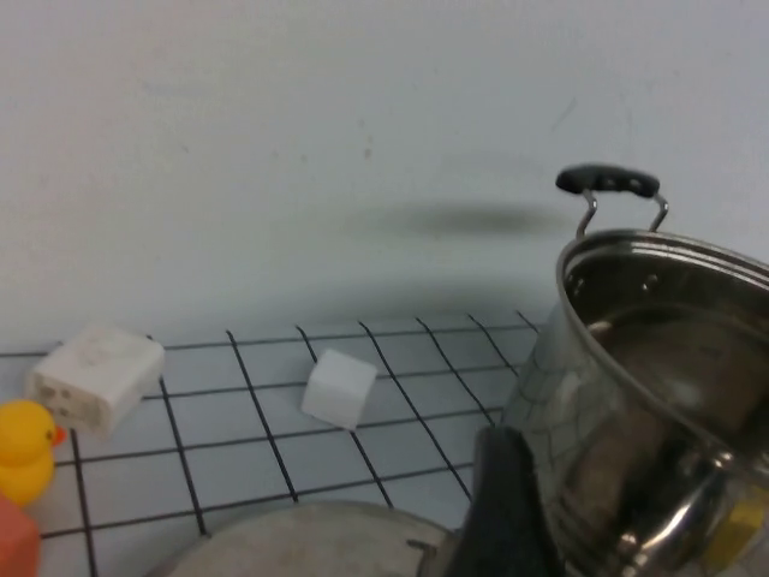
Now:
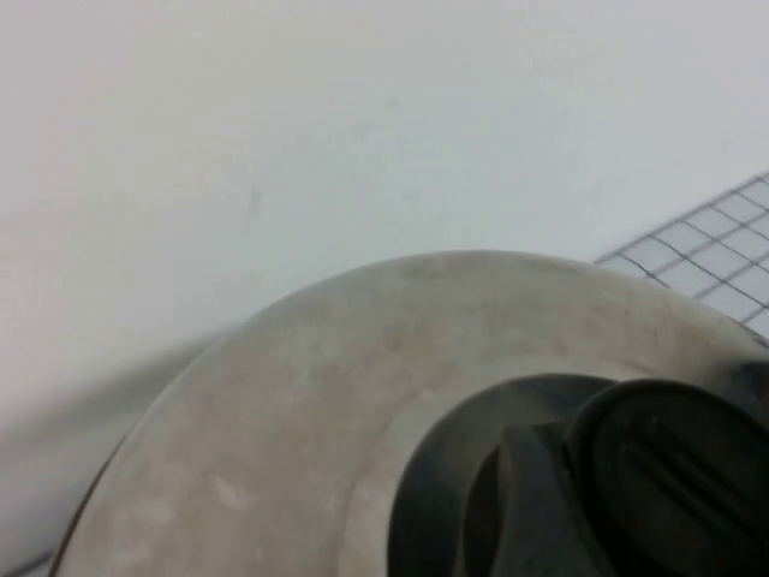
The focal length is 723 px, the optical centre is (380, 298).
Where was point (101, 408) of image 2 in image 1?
[411, 232]
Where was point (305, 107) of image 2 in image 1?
[626, 50]
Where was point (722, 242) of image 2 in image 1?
out of view
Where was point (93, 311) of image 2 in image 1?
[447, 149]
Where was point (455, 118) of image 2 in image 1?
[707, 104]
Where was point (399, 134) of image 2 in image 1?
[669, 99]
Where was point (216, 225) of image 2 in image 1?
[540, 116]
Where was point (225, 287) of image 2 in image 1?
[521, 170]
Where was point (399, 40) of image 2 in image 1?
[696, 26]
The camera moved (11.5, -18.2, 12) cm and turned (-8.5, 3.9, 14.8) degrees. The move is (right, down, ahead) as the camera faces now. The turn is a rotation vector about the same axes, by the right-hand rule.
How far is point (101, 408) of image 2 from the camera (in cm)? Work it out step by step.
Same point in image 1: (411, 232)
Lens distortion: small
Corrected for the turn = (411, 232) rotated by (8.5, -3.9, -14.8) degrees = (330, 123)
Parallax in y = 123 - 408 = -285 px
Pixels from centre = 123 - 298 = -175 px
Depth = (focal length · move down - pixels from centre · move ahead) / parallax = (723 · (-18.2) - (-175) · 12) / (-285) = (-13158.6 - (-2100)) / (-285) = -11058.6 / (-285) = 38.8 cm
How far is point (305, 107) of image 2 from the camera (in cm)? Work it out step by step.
Same point in image 1: (626, 50)
Lens distortion: small
Corrected for the turn = (626, 50) rotated by (8.5, -3.9, -14.8) degrees = (499, -123)
Parallax in y = -123 - 107 = -230 px
Pixels from centre = -123 - 298 = -421 px
Depth = (focal length · move down - pixels from centre · move ahead) / parallax = (723 · (-18.2) - (-421) · 12) / (-230) = (-13158.6 - (-5052)) / (-230) = -8106.6 / (-230) = 35.2 cm
